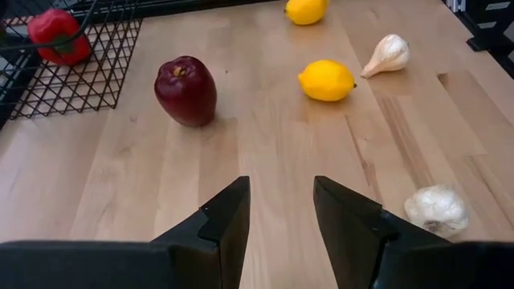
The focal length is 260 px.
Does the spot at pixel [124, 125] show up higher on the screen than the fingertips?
Yes.
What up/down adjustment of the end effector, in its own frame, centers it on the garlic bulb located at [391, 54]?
Up 5.4 centimetres.
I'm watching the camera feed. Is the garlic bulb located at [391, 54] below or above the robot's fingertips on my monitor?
Above.
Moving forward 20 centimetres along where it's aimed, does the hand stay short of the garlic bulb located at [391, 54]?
Yes.
